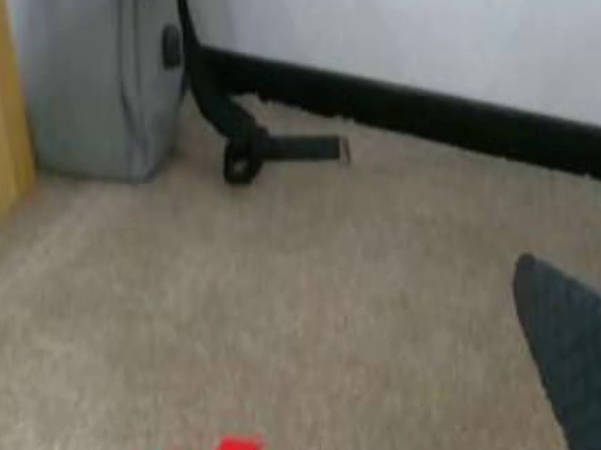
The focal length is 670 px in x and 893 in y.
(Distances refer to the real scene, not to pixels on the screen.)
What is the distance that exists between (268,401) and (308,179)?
0.309 m

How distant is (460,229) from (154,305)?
1.214 feet

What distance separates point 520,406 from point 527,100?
351mm

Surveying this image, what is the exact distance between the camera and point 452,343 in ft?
2.313

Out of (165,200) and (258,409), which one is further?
(165,200)

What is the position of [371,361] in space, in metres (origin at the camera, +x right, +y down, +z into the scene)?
(0.067, 0.103, 0.682)

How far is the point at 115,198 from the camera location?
2.784 feet

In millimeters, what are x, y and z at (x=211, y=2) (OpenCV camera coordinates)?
(-136, -248, 998)

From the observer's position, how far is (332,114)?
0.988 m

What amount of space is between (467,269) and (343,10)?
32.0cm

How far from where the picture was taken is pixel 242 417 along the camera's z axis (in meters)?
0.621

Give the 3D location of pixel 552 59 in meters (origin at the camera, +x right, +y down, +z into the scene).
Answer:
(0.293, -0.147, 0.866)

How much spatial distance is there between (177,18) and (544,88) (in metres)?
0.460

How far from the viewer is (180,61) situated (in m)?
0.873

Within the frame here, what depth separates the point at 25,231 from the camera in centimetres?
79.6

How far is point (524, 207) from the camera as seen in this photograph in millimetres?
871

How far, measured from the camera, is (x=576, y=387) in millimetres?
113

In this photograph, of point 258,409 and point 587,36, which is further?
point 587,36

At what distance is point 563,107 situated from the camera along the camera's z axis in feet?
2.906

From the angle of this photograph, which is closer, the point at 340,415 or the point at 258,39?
the point at 340,415

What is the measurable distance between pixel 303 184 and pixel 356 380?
0.275 m
